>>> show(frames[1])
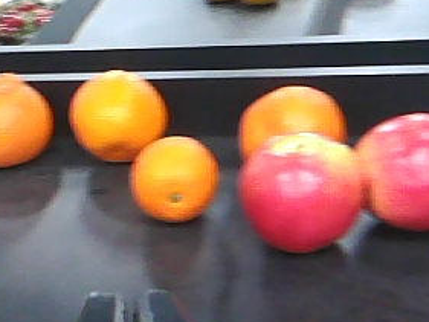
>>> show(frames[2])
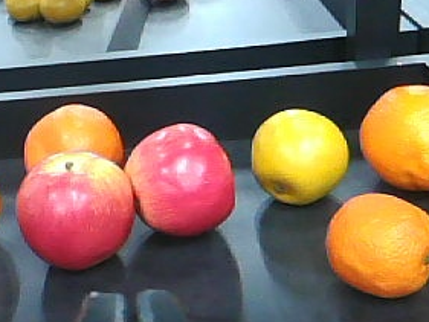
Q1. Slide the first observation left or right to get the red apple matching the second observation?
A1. Left

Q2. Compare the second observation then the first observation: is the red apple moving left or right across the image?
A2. Right

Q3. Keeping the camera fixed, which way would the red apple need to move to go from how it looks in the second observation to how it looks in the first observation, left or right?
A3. Right

